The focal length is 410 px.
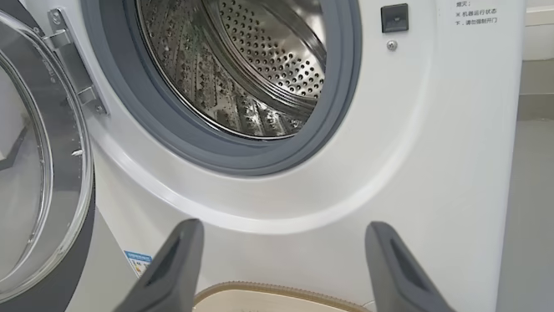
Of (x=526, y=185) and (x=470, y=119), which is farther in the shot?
(x=526, y=185)

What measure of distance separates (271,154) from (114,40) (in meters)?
0.23

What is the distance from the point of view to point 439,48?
316 mm

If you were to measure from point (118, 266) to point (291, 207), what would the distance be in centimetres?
51.9

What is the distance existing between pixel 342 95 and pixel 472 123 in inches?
4.55

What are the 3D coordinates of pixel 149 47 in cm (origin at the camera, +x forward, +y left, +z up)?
(51.5, 16.0, 13.7)

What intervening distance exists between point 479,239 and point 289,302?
25.5 centimetres

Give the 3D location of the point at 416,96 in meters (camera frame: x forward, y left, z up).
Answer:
(0.359, -0.122, 0.052)

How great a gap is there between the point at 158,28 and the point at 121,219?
0.29 m

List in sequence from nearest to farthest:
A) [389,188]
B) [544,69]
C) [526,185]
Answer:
1. [389,188]
2. [526,185]
3. [544,69]

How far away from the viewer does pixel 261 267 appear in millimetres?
553

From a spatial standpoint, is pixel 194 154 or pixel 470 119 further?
pixel 194 154

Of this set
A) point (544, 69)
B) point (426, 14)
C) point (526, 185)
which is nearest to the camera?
point (426, 14)

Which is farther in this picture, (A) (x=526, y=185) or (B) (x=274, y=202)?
(A) (x=526, y=185)

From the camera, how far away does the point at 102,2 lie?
17.68 inches

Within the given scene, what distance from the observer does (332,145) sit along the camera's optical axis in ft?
1.41

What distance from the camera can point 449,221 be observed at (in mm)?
390

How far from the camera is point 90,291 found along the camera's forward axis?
2.583ft

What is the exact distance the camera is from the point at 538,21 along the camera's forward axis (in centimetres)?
95.8

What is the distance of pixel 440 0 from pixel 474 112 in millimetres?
93

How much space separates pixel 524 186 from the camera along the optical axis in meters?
0.80

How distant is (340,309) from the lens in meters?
0.49

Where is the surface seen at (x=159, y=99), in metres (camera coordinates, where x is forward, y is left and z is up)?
(0.510, 0.147, 0.070)
